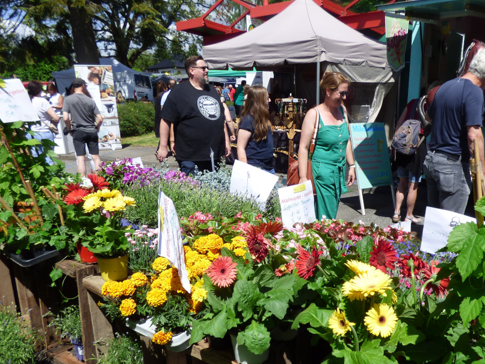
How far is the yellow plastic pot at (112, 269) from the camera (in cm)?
226.6
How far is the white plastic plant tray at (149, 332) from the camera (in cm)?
196.9
